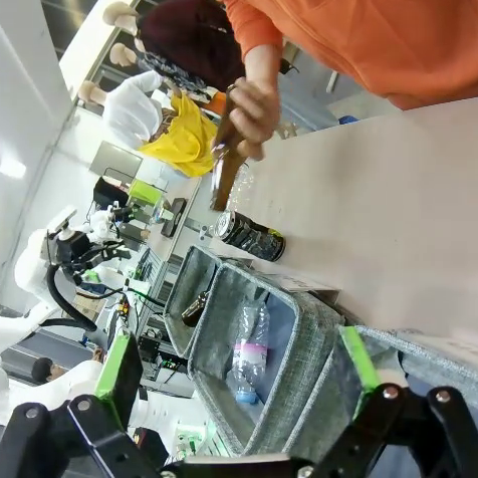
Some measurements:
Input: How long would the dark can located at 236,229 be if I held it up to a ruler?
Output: 13.6cm
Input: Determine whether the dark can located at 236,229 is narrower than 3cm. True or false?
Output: false
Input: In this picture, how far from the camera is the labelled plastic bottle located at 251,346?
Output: 56.7cm
